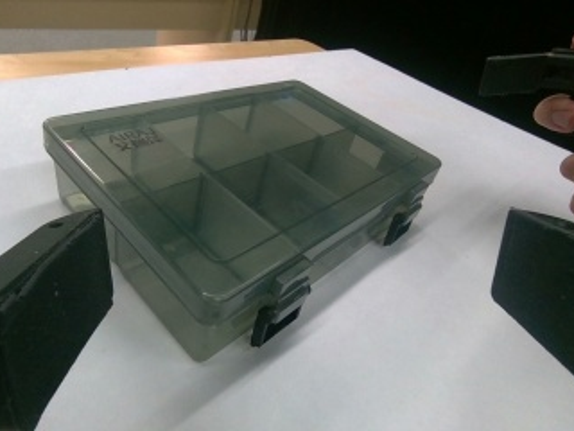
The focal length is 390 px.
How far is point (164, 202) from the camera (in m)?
0.165
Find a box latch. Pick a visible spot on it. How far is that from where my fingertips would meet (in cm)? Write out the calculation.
Where the fingertips would meet: at (294, 222), depth ≈ 11.2 cm
Box latch: at (277, 315), depth ≈ 15.8 cm
Ahead = object depth − fingertip depth = 15.8 − 11.2 = 4.6 cm
Right of the fingertips ≈ -0.3 cm
Down from the fingertips ≈ 3.8 cm
Straight-line distance = √(ahead² + right² + down²) = √(4.6² + (-0.3)² + 3.8²) = 6.0 cm
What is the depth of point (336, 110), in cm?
28.6
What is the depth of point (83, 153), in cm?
17.7
